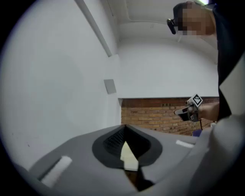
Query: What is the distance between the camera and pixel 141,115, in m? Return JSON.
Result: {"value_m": 0.918}
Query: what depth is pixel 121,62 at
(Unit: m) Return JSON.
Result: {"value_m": 1.037}
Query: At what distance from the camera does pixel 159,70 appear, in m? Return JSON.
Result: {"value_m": 0.841}
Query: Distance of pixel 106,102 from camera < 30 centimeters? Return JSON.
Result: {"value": false}
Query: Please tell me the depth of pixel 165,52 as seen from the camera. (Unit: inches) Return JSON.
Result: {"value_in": 34.7}
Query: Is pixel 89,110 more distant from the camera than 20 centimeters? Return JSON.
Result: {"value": true}
